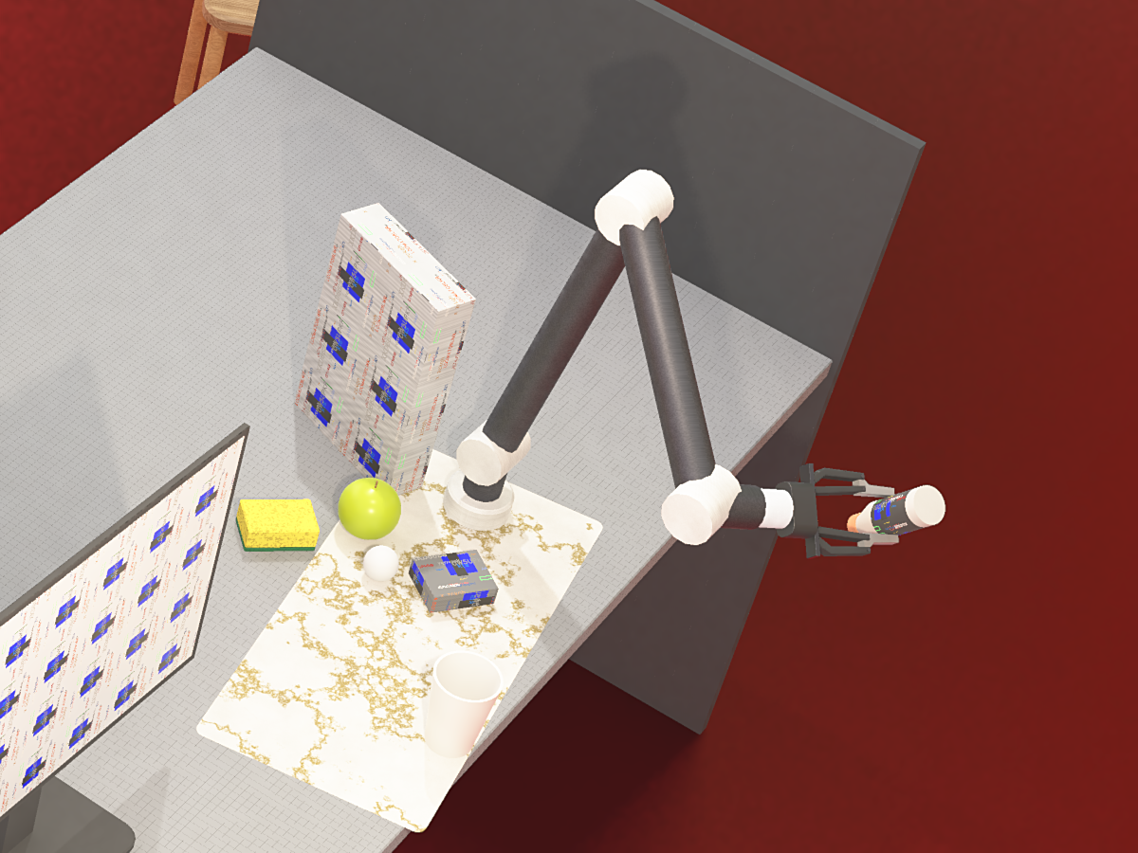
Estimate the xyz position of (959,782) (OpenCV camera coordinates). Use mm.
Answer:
(581, 531, 5394)

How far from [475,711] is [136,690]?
402 mm

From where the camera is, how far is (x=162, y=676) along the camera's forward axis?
396.8cm

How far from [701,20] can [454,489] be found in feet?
8.261

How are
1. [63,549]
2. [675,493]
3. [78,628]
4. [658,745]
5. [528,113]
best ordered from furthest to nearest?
[658,745] → [528,113] → [63,549] → [675,493] → [78,628]

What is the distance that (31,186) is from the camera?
5936mm

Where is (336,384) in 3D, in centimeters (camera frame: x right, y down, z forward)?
(-28.7, -5.2, 446.5)

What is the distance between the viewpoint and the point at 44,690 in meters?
3.691

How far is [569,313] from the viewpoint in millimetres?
4219

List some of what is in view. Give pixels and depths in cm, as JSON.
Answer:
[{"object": "sponge", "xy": [277, 525], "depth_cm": 432.2}, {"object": "ball", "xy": [380, 563], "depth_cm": 431.3}]

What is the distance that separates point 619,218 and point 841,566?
1.707 m

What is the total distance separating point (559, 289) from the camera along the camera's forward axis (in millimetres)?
4856

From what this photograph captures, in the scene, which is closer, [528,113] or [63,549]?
[63,549]

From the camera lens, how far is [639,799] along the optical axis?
17.088 feet

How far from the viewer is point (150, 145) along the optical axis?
4.880 meters

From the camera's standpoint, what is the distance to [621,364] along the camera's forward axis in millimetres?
4767

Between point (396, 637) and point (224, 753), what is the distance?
30.2 centimetres

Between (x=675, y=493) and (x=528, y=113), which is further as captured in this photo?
(x=528, y=113)
